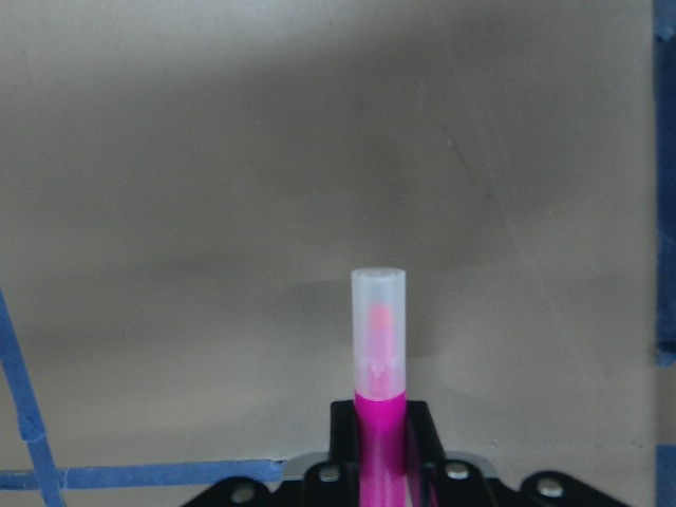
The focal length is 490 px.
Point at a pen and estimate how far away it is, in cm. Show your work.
Position in the image: (378, 287)
Edges: (355, 387), (405, 387)
Apparent size = 405 − 355 = 50 px
Real size ≈ 1.5 cm
Depth = focal length × real size / apparent size = 490 × 1.5 / 50 = 14.7 cm
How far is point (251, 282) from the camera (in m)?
0.17
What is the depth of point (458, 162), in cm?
15.5
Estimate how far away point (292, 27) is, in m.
0.15
